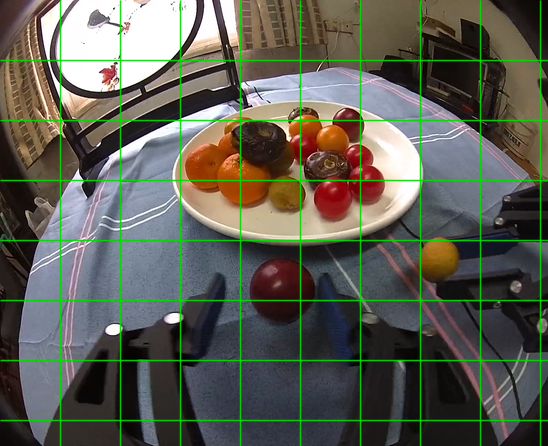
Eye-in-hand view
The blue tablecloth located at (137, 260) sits 16.7 centimetres from the camera.
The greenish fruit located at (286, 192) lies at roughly 15.9 centimetres from the camera.
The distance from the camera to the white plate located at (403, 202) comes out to 13.1 centimetres.
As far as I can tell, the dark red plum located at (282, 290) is 10.6 centimetres from the camera.
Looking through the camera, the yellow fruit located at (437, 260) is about 8.3 centimetres away.
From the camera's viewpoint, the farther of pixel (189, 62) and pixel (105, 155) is pixel (189, 62).
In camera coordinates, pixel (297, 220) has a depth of 16.5 centimetres.
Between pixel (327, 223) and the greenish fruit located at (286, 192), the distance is 4.0 centimetres.
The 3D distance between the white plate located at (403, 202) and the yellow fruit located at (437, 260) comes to 6.1 centimetres.
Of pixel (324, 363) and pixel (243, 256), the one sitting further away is pixel (243, 256).
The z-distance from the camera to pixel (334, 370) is 9.8 centimetres.
